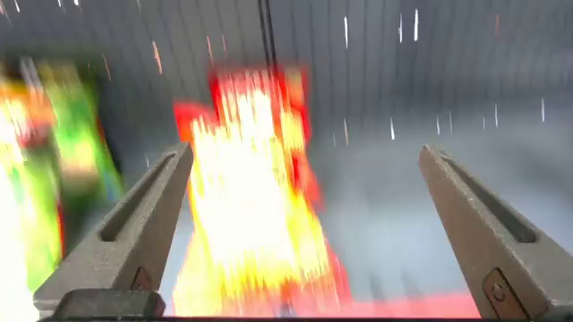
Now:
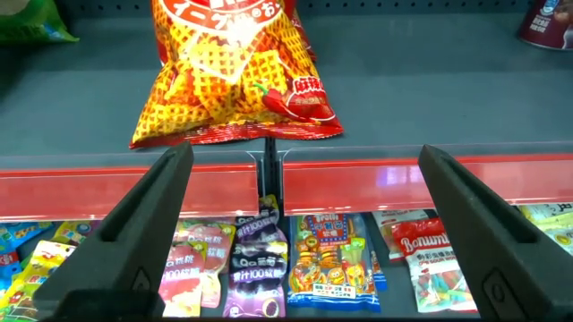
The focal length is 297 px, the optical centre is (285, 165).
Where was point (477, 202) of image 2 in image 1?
on the gripper
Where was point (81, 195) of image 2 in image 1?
out of view
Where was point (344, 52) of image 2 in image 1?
[346, 185]
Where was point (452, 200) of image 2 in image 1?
on the gripper
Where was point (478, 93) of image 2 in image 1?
hidden
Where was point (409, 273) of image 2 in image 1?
out of view
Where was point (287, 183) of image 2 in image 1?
out of view
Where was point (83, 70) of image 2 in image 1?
hidden
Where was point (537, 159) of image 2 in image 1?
hidden
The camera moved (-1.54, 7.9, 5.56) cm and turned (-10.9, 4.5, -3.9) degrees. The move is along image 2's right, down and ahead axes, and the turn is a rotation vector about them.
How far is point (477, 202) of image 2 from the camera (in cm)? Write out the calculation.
In image 1: it moves with the camera, so can't triangulate
Depth by eye ≈ 9.1 cm
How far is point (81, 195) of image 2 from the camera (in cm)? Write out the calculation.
In image 1: out of view, so can't triangulate
Depth by eye ≈ 20.5 cm
